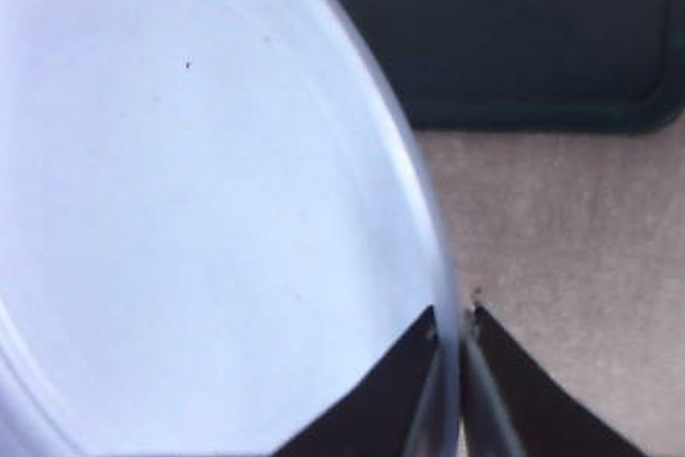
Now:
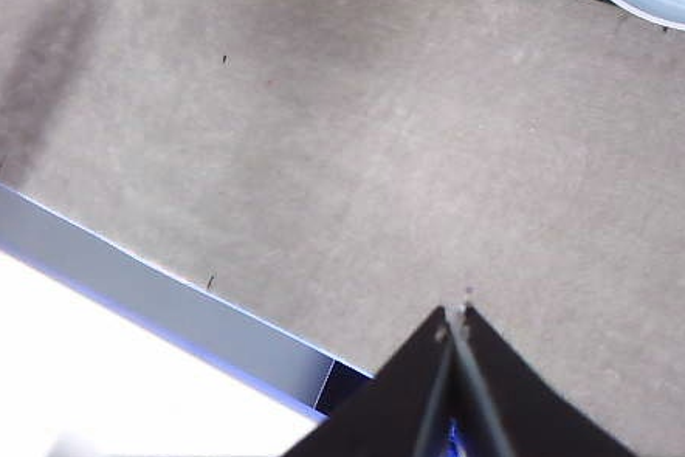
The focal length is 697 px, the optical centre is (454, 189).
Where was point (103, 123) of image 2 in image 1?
out of view
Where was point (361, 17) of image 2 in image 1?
hidden
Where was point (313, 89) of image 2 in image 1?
hidden
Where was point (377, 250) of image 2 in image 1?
out of view
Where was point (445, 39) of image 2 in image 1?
hidden
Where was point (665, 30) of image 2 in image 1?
hidden
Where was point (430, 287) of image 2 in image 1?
out of view
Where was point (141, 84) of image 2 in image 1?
out of view
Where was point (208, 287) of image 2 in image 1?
out of view
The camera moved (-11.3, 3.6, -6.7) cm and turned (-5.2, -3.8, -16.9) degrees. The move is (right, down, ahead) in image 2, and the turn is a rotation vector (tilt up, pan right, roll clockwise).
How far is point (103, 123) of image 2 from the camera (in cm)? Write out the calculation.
Same point in image 1: out of view, so can't triangulate
Depth ≈ 51.5 cm
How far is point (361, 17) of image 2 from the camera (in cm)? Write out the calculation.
Same point in image 1: hidden, so can't triangulate
Depth ≈ 46.4 cm
